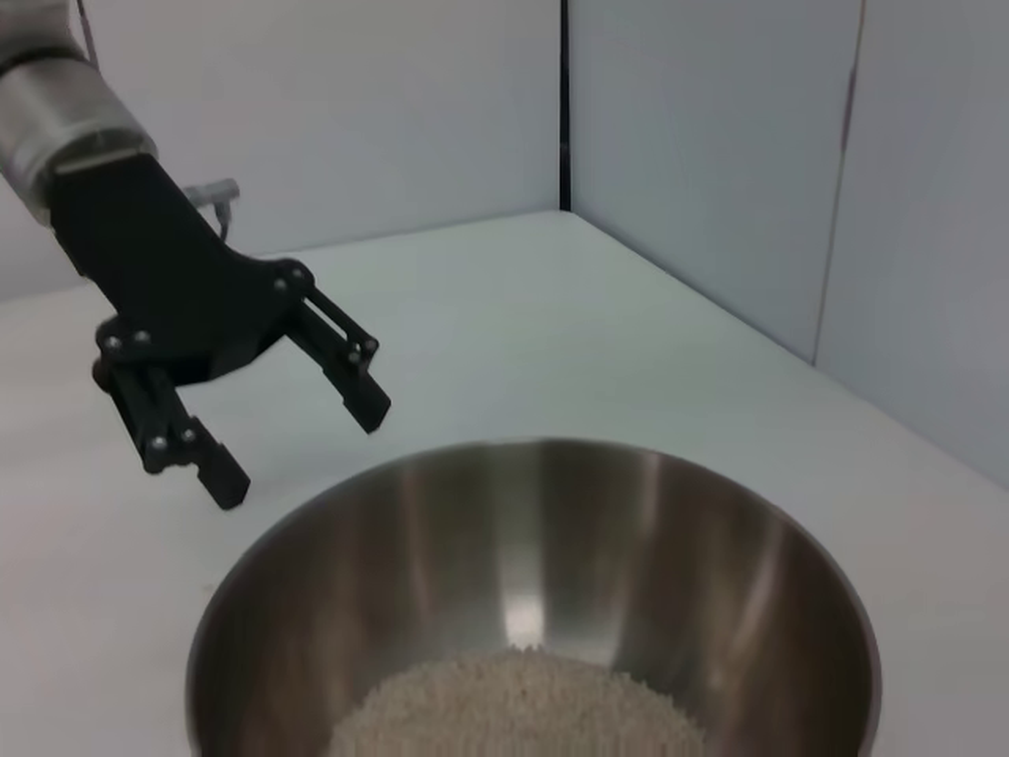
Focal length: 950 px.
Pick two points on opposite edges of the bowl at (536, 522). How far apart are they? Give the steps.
Actual span ~ 22.5 cm
Opposite edges: (213, 598), (856, 598)
Apparent span = 856 - 213 = 643 px
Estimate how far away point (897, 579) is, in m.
0.47
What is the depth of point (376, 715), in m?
0.40
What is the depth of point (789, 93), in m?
0.62
